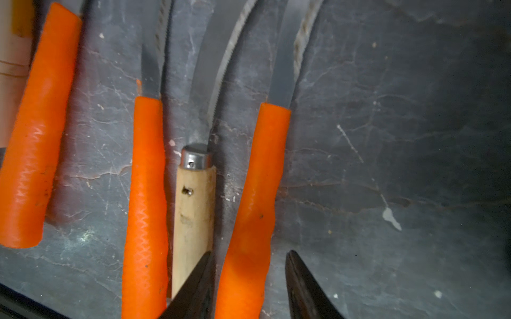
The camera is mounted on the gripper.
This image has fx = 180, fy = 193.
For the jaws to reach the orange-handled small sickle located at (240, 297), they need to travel 0.7 centimeters left, 2.7 centimeters down and 0.2 centimeters back.
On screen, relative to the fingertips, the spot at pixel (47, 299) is lower.
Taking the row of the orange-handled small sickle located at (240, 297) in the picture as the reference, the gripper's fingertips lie above it.
